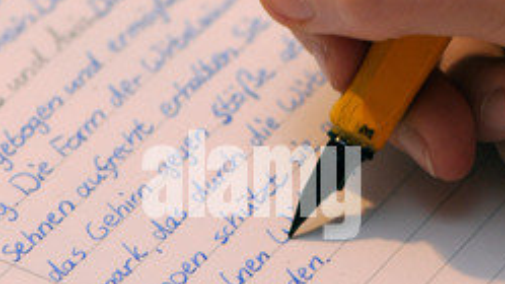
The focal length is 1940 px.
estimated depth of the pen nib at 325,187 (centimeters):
34.2
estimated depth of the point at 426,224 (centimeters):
34.0
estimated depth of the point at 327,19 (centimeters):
32.4
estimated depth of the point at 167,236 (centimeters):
33.8
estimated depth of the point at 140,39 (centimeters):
37.4
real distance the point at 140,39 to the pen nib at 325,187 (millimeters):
55
